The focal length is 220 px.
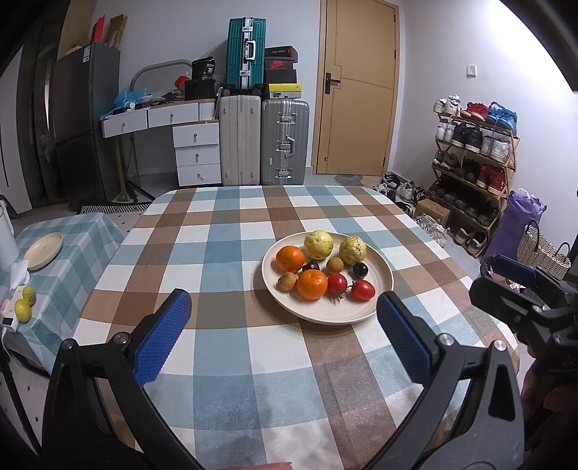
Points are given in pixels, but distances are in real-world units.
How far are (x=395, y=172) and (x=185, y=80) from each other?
2445 mm

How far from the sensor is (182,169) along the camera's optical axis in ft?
5.115

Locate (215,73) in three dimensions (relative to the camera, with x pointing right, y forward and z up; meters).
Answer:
(-0.525, 1.364, 1.193)

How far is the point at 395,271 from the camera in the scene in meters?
0.354

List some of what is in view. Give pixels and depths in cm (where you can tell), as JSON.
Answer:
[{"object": "shoe rack", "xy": [473, 159]}, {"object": "cream plate", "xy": [343, 310], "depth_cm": 27.8}, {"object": "empty cream dish", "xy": [43, 250]}]

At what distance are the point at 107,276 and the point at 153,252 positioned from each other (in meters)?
0.103

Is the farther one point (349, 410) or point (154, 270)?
point (154, 270)

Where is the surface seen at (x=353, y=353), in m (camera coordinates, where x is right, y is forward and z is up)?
(0.083, 0.224, -0.149)

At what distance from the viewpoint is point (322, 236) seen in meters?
0.348

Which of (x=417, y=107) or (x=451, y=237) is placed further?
(x=417, y=107)

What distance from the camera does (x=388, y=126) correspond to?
2.193m

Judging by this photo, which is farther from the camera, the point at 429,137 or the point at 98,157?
the point at 429,137

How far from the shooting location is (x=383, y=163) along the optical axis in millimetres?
2436

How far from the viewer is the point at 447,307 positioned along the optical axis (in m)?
0.273

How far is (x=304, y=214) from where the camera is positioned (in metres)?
0.518

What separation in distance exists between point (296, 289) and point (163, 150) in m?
2.087

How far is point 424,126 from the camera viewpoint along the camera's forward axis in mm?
1785

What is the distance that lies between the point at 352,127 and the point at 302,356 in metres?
2.374
